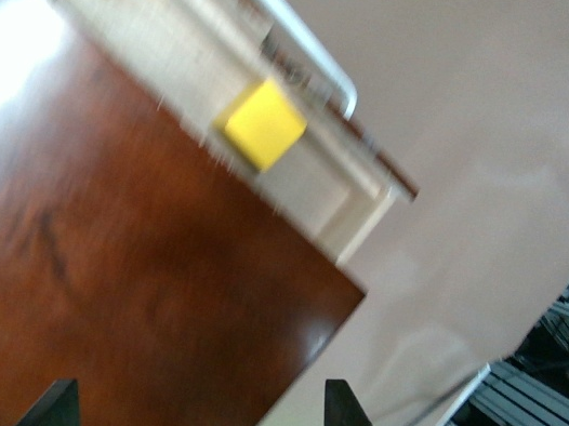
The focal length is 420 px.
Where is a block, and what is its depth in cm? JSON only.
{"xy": [263, 125], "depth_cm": 32.8}
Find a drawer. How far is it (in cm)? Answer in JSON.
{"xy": [313, 183], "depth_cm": 40.4}
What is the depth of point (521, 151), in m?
0.61
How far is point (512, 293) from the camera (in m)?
0.68
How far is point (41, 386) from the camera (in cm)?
27.5
